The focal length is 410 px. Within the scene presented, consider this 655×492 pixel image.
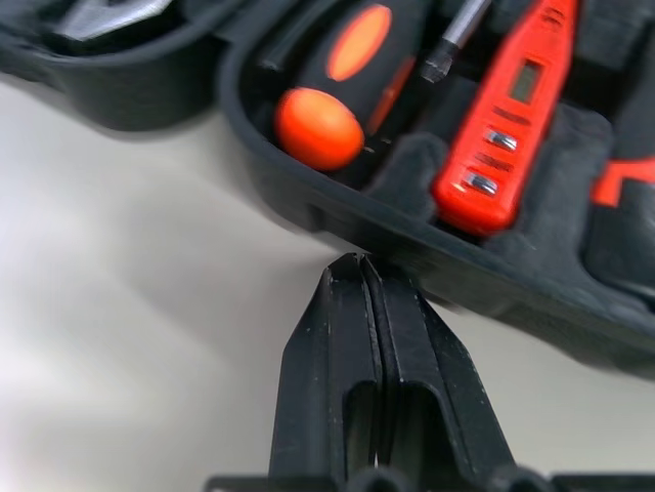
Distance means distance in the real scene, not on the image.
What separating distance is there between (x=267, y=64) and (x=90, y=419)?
0.291 feet

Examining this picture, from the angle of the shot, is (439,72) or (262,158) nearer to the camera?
(262,158)

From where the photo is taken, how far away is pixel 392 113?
10.6 cm

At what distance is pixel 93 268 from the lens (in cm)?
9.9

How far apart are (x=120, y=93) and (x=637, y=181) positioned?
0.125 metres

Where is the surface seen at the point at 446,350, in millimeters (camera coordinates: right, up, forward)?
(19, -16, 66)

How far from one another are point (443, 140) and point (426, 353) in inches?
2.08

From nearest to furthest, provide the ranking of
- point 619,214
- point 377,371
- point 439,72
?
point 377,371 → point 619,214 → point 439,72

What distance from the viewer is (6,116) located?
116 millimetres

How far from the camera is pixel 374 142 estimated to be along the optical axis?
0.102 meters

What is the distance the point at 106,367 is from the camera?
0.296 feet

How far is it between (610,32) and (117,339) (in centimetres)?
15.1

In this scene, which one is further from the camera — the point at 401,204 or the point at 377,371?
the point at 401,204

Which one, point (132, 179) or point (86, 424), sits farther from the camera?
point (132, 179)

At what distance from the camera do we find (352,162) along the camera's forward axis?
0.099m

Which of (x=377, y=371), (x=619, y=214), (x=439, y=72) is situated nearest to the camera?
(x=377, y=371)

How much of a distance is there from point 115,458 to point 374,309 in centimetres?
6.2

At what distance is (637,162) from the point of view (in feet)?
0.297

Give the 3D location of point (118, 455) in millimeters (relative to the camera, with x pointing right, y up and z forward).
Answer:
(-43, -42, 83)

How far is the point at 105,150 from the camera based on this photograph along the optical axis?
11.3 cm

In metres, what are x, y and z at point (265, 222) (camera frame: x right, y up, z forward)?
(-0.016, 0.007, 0.105)

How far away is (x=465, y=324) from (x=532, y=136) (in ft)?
0.152

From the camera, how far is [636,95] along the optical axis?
10.0 centimetres
